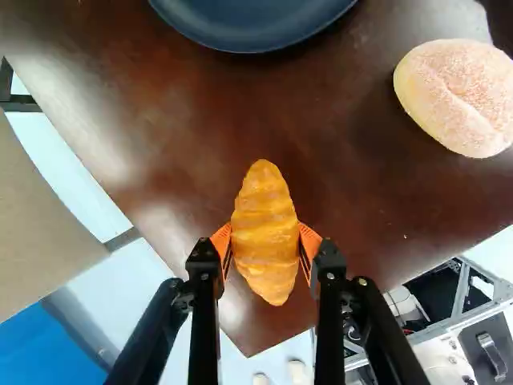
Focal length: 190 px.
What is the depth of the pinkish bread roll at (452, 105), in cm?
14.2
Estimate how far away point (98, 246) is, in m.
0.467
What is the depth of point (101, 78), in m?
0.220
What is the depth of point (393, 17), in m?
0.172
